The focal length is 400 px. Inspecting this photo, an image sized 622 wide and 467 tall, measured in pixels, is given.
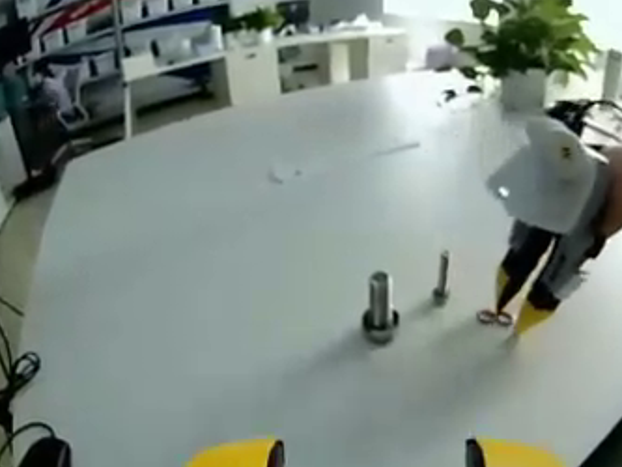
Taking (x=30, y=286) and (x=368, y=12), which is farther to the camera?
(x=368, y=12)

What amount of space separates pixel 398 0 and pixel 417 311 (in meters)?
4.26

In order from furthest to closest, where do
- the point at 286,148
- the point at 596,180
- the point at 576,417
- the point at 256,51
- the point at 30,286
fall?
the point at 256,51, the point at 286,148, the point at 30,286, the point at 576,417, the point at 596,180

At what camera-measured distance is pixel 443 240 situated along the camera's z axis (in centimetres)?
47.7

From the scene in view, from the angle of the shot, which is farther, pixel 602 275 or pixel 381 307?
pixel 602 275

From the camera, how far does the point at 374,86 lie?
120.3 cm

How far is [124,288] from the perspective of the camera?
18.58 inches

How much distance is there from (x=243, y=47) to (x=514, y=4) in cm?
246.7

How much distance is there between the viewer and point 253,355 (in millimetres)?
361

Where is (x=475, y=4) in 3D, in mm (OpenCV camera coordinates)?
(403, -613, 846)

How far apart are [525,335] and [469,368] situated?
0.244ft

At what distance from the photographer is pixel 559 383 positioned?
280mm

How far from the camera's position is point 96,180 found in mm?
820

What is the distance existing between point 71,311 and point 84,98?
5.36 metres

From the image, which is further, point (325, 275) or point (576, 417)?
point (325, 275)

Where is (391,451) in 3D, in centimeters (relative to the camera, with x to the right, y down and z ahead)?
(5.7, 16.4, 26.2)

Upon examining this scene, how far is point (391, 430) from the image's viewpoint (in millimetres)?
277

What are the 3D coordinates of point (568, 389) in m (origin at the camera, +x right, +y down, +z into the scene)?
(0.223, 0.135, 0.273)

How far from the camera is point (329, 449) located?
0.27m

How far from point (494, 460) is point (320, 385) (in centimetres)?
25.6

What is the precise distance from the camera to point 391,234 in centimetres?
50.2

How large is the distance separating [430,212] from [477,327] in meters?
0.22

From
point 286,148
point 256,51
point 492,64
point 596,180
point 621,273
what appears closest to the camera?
point 596,180
